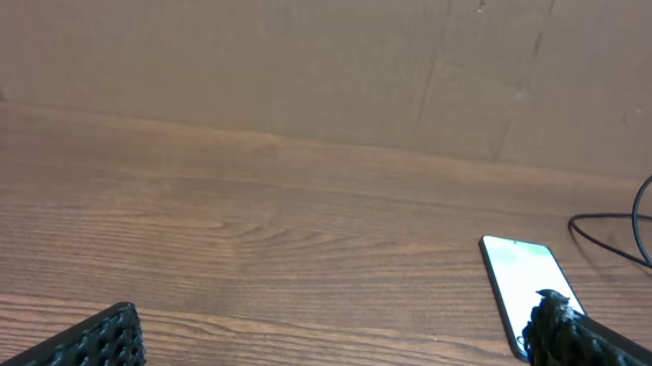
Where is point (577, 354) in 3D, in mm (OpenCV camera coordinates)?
(51, 35, 75)

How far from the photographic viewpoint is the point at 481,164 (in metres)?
0.62

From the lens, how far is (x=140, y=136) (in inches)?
21.91

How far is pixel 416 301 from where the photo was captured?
33.6cm

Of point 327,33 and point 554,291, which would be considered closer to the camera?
point 554,291

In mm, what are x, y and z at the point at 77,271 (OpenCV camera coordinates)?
(-213, 76, 318)

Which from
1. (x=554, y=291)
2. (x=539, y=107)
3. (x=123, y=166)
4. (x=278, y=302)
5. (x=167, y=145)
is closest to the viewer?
(x=278, y=302)

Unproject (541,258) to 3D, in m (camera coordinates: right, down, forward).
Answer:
(0.228, 0.080, 0.398)

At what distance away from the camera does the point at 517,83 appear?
0.58 meters

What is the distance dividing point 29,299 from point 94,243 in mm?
72

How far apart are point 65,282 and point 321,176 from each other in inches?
12.20

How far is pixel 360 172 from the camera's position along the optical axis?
0.54m

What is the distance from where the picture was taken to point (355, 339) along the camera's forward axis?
0.29 meters

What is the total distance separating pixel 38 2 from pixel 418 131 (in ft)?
1.94

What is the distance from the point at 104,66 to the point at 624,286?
0.73 meters

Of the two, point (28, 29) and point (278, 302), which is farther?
point (28, 29)

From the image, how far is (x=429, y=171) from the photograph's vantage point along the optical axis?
1.874ft

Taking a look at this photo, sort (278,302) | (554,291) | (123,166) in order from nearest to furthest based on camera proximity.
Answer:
1. (278,302)
2. (554,291)
3. (123,166)

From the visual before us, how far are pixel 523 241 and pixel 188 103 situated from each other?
0.51 m

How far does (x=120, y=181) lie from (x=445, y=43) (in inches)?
18.87

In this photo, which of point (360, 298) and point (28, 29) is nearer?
point (360, 298)

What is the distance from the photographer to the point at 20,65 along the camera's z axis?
57.5cm

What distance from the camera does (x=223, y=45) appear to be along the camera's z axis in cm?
55.8
